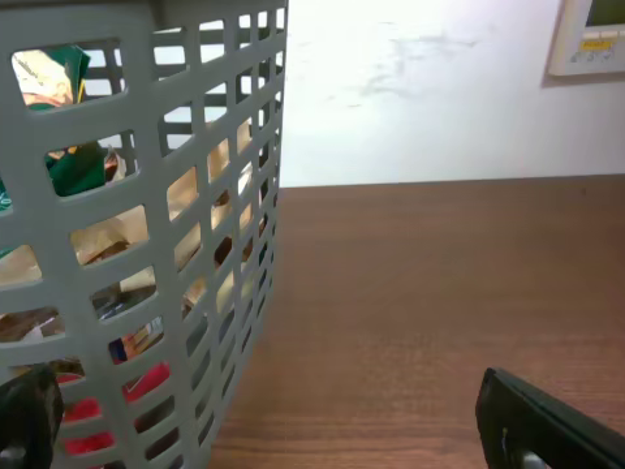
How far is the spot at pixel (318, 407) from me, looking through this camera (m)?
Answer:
~0.293 m.
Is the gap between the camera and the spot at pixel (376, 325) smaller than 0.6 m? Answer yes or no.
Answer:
Yes.
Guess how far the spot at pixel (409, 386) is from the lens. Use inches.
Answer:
~12.2 in.
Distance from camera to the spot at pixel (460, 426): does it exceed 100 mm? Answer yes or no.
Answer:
Yes.
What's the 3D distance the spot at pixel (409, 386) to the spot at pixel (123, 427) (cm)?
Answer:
~21.0 cm.
